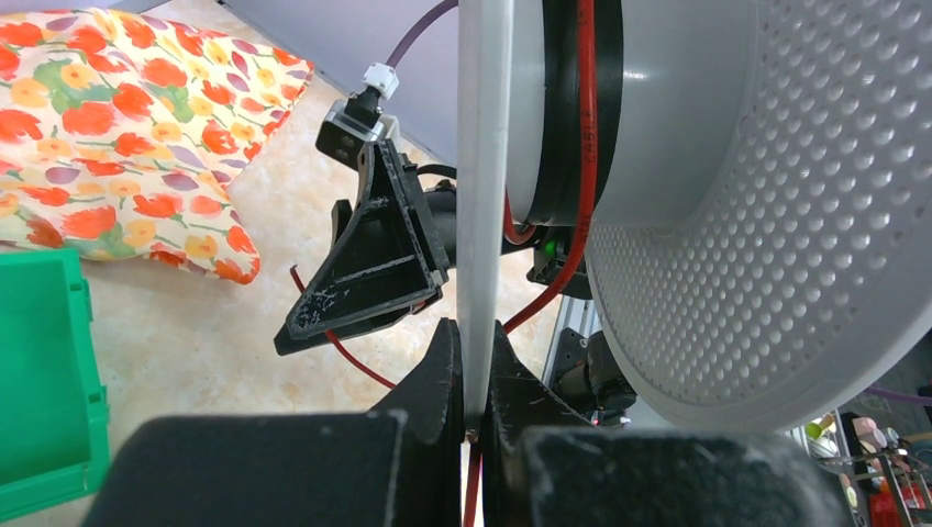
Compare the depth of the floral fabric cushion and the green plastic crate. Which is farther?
The floral fabric cushion
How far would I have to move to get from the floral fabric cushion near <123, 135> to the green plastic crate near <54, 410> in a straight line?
10.4in
